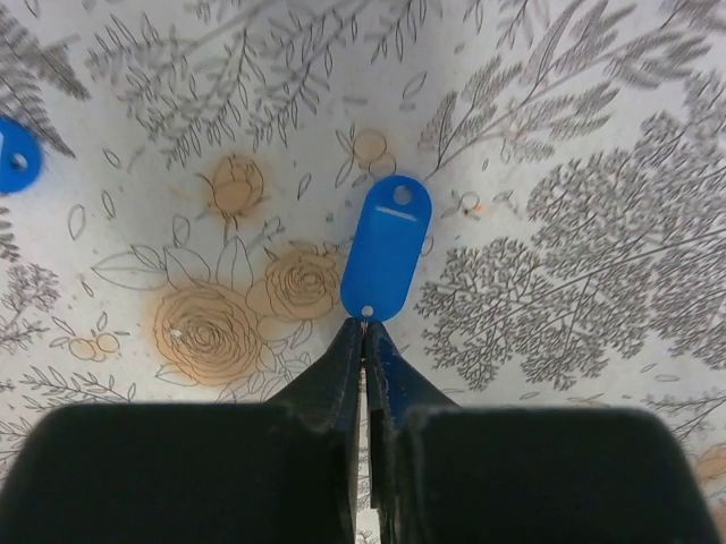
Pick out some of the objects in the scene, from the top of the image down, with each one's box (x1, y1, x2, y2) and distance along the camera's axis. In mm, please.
- blue plastic tag: [0, 118, 42, 194], 137 mm
- blue plastic tag: [340, 176, 432, 322], 141 mm

